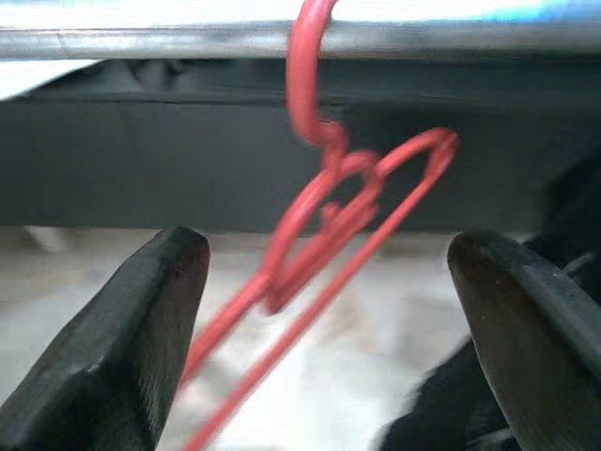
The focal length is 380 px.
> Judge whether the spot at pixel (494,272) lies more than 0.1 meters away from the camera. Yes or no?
no
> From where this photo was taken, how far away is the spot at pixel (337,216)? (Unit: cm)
20.4
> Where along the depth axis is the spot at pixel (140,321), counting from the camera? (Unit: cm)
6.0
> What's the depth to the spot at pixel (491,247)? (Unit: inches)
3.3
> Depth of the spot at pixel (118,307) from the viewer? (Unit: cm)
6.1
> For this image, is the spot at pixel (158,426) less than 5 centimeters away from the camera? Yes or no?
no
